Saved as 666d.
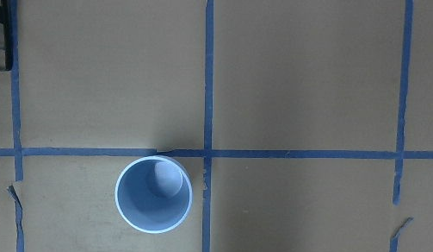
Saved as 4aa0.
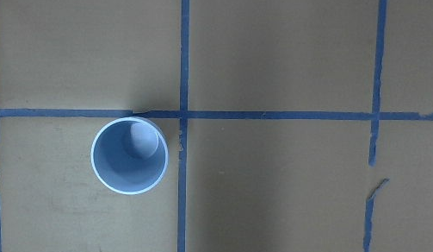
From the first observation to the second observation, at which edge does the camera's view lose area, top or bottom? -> Top.
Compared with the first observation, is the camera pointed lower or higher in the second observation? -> Lower.
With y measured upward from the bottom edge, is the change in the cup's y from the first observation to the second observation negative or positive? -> Positive.
